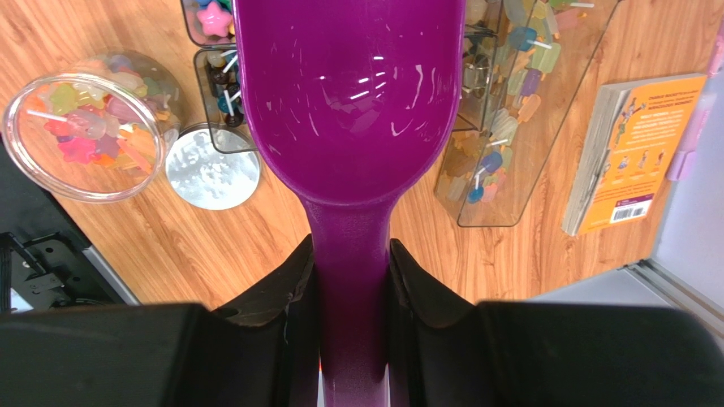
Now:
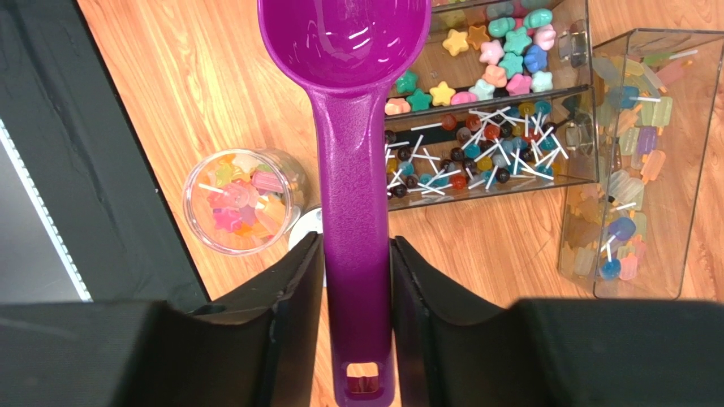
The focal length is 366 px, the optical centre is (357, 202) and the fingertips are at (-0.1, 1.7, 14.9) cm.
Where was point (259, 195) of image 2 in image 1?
[120, 125]
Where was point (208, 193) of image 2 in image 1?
[45, 120]
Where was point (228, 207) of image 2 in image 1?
[79, 136]
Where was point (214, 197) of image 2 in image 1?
[54, 125]
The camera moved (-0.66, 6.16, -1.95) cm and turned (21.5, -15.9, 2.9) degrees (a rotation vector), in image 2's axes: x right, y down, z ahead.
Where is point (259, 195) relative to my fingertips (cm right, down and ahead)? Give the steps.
Match in image 1: (120, 125)
Lens distortion: small
With the camera's turn undone = (120, 125) rotated by (-21.5, 15.9, -2.9) degrees = (246, 274)
Shift in y = 274 - 195 = 79 px
Pixels from centre = 274 - 202 = 72 px
Depth = (focal length * move down - pixels from centre * move ahead) / shift = (366 * 6.16 - 72 * (-1.95)) / 79 = (2254.56 - (-140.4)) / 79 = 2394.96 / 79 = 30.3 cm
Right of the camera = (x - centre x) * depth / focal length = (259 - 357) * 30.3 / 366 = -8.1 cm
Down from the camera = (y - centre y) * depth / focal length = (195 - 202) * 30.3 / 366 = -0.6 cm
Offset = (right, down, depth) - fingertips = (-8.1, -0.6, 30.3) - (-0.1, 1.7, 14.9) = (-8.0, -2.3, 15.4) cm
Between the fingers? no
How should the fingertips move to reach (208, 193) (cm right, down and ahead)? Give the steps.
Match in image 1: (45, 120)
Lens distortion: small
With the camera's turn undone = (45, 120) rotated by (-21.5, 15.9, -2.9) degrees = (191, 273)
Shift in y = 273 - 193 = 80 px
Pixels from centre = 273 - 202 = 71 px
Depth = (focal length * move down - pixels from centre * move ahead) / shift = (366 * 6.16 - 71 * (-1.95)) / 80 = (2254.56 - (-138.45)) / 80 = 2393.01 / 80 = 29.9 cm
Right of the camera = (x - centre x) * depth / focal length = (208 - 357) * 29.9 / 366 = -12.2 cm
Down from the camera = (y - centre y) * depth / focal length = (193 - 202) * 29.9 / 366 = -0.7 cm
Offset = (right, down, depth) - fingertips = (-12.2, -0.7, 29.9) - (-0.1, 1.7, 14.9) = (-12.1, -2.4, 15.0) cm
Between the fingers? no
